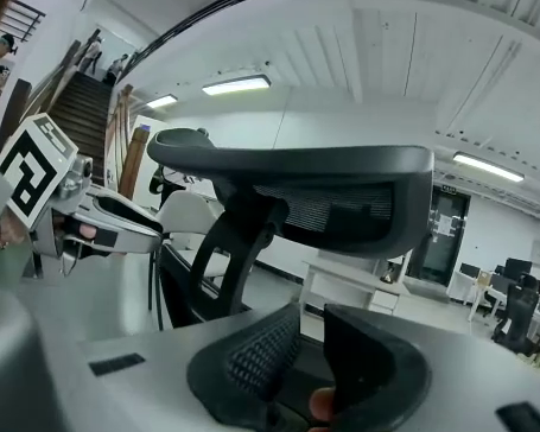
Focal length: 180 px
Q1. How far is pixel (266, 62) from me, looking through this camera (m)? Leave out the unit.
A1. 1.92

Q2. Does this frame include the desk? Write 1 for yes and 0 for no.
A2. 1

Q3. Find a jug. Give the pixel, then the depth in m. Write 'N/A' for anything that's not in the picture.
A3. N/A

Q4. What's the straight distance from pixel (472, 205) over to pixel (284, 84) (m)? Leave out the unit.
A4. 4.80

